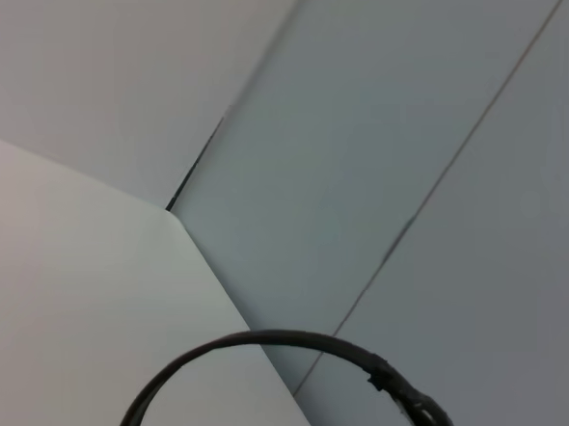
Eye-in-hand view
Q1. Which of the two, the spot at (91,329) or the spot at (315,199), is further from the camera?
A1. The spot at (315,199).

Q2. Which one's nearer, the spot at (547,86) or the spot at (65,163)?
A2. The spot at (547,86).

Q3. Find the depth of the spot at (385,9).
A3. Roughly 66.7 centimeters.

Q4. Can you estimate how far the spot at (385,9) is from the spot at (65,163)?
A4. Roughly 44.8 centimeters.

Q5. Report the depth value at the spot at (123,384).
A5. Roughly 42.2 centimeters.

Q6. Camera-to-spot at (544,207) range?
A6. Roughly 44.3 centimeters.

